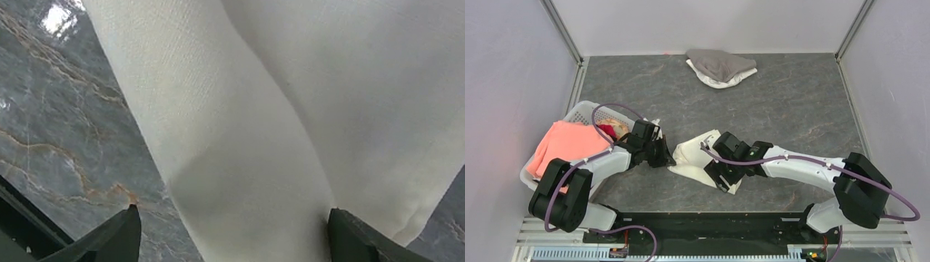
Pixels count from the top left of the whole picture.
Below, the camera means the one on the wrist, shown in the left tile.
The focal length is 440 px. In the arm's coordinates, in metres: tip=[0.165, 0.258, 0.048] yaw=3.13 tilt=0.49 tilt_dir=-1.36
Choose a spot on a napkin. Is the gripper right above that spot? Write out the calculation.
Napkin: pixel (354, 24)
Where the gripper would land: (233, 219)
Error right in the picture ≈ 0.039 m
Error up in the picture ≈ 0.060 m
Picture right, in the arm's axes = (cos(yaw), sin(yaw)) = (cos(3.13), sin(3.13)) = (-1.000, 0.012)
Picture up, in the arm's axes = (-sin(yaw), cos(yaw)) = (-0.012, -1.000)
Move = error right × picture right + error up × picture up = 0.039 × (-1.000, 0.012) + 0.060 × (-0.012, -1.000) = (-0.040, -0.060) m
New position = tip + move = (0.165, 0.258) + (-0.040, -0.060) = (0.125, 0.198) m
Length of the move = √((-0.040)² + (-0.060)²) = 0.072 m
Lined up (within 0.02 m)? 0.072 ≥ 0.02, so no
